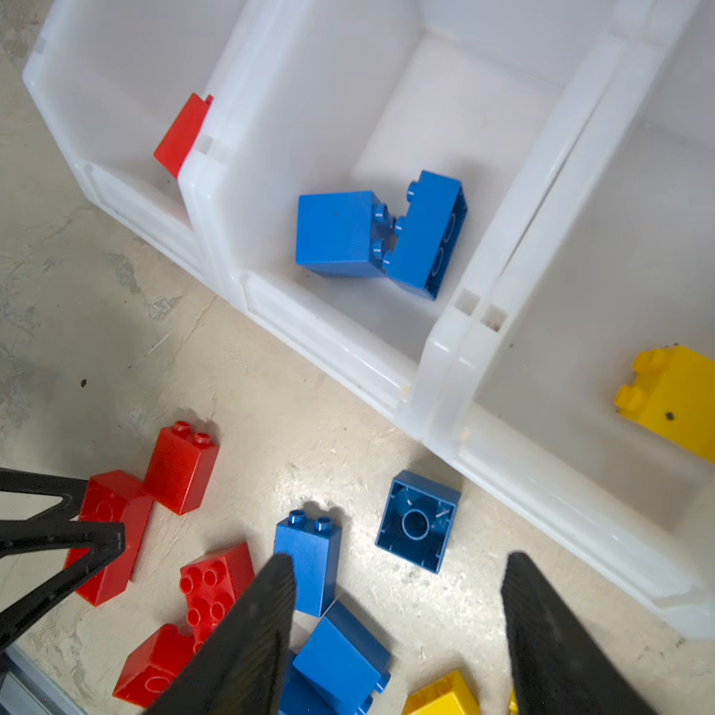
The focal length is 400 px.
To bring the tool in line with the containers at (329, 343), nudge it left.
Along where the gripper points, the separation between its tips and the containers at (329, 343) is 10.2 cm.
